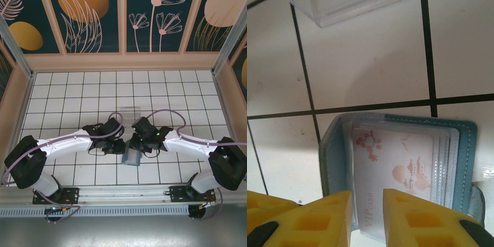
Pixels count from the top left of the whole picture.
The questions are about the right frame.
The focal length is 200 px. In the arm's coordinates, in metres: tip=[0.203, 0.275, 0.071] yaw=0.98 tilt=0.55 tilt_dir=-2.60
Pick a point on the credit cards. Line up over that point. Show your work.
Credit cards: pixel (396, 169)
Going straight down, the gripper lands at: (403, 160)
Offset right in the image ≈ -0.004 m
Offset up in the image ≈ -0.006 m
Image right, in the arm's axes = (cos(yaw), sin(yaw)) = (cos(0.98), sin(0.98)) = (0.557, 0.830)
Image up, in the arm's axes = (-sin(yaw), cos(yaw)) = (-0.830, 0.557)
Move = offset right · image right + offset up · image up = -0.004 · (0.557, 0.830) + (-0.006) · (-0.830, 0.557) = (0.003, -0.007) m
Goal = tip + move = (0.203, 0.275) + (0.003, -0.007) = (0.206, 0.268) m
Length of the move = √(0.003² + (-0.007)²) = 0.008 m
Lined up already (within 0.02 m)? 0.008 < 0.02, so yes
